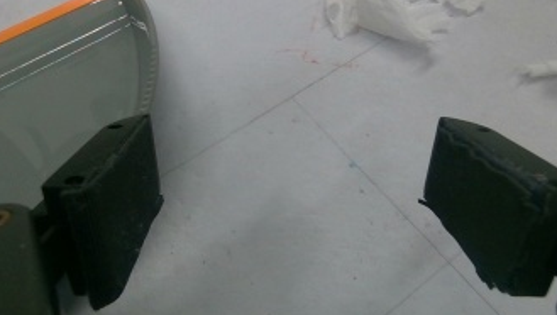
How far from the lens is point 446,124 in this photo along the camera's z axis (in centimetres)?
9.7

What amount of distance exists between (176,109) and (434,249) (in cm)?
12.2

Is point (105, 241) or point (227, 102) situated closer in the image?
point (105, 241)

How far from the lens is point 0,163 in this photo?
0.515 feet

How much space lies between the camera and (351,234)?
137 mm

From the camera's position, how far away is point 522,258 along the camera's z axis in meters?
0.075

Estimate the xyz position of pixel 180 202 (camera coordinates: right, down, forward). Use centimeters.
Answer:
(-3.9, 1.8, 14.6)

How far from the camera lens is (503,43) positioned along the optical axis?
0.585ft

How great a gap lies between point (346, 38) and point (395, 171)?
0.249 feet

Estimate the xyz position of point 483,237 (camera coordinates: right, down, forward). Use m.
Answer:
(0.048, 0.019, 0.085)

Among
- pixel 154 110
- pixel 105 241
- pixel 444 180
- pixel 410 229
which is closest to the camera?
pixel 105 241

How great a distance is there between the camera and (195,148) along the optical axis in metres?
0.158

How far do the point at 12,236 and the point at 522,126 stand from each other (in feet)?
0.585

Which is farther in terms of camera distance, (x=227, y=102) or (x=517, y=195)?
(x=227, y=102)

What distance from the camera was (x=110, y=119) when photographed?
0.544 feet

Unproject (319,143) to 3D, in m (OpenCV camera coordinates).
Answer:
(0.017, -0.006, 0.157)

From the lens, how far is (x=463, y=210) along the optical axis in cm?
9.2

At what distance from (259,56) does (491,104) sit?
107mm

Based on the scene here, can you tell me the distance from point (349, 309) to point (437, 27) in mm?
141

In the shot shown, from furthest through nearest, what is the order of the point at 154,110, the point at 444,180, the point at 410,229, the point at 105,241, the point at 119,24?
the point at 119,24, the point at 154,110, the point at 410,229, the point at 444,180, the point at 105,241

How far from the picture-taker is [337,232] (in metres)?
0.138

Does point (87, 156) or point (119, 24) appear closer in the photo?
point (87, 156)

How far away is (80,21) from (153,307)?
0.154m
